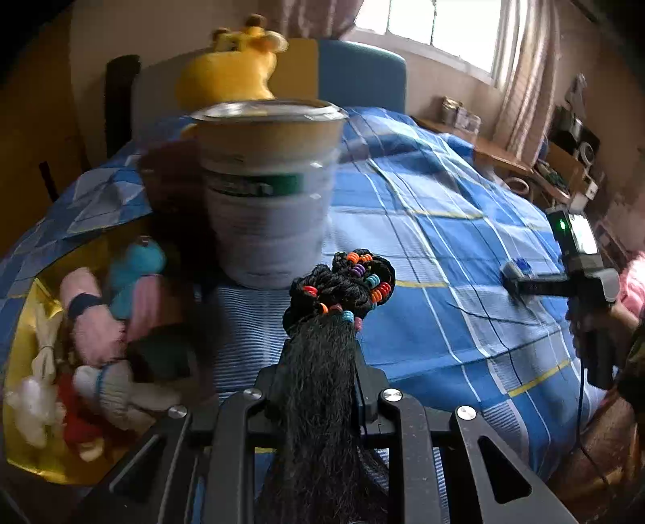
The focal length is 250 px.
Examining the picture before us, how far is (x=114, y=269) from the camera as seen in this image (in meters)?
0.170

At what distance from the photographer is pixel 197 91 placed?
0.167 meters

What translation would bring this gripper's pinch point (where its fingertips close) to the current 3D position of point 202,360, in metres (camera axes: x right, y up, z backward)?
(-0.090, -0.026, -0.037)

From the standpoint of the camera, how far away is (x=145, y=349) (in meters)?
0.154

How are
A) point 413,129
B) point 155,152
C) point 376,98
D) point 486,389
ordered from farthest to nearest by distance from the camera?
point 376,98, point 413,129, point 155,152, point 486,389

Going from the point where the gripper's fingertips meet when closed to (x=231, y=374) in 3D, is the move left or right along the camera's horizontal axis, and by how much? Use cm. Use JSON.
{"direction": "left", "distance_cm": 7.0}

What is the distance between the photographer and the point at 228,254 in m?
0.221

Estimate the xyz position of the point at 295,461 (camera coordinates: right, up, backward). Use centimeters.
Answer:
(-0.7, -5.3, -5.9)

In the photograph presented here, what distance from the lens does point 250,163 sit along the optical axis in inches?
5.87

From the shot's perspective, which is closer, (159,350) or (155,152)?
(159,350)

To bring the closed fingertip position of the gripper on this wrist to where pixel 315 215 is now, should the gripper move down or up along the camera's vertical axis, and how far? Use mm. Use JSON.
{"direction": "up", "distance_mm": 90}

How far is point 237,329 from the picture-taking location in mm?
205

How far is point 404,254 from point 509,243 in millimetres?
252

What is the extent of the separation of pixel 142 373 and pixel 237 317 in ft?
0.329

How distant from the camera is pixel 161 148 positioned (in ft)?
0.694

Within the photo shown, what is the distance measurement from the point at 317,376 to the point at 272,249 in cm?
14.1

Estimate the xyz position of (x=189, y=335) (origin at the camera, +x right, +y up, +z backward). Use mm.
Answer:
(-105, -44, -177)

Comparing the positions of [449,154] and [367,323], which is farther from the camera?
[449,154]

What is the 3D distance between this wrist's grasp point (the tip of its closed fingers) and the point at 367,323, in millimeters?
106

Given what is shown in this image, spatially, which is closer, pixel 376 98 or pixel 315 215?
pixel 315 215

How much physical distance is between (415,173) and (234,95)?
1.389 feet

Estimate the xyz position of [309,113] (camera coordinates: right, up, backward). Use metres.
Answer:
(-0.007, 0.117, -0.144)

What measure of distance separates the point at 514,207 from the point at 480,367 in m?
0.514

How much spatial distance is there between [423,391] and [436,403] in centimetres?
1.6

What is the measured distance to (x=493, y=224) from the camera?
0.379 meters

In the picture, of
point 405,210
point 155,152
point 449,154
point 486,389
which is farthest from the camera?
point 449,154

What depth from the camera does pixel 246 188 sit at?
16.3 centimetres
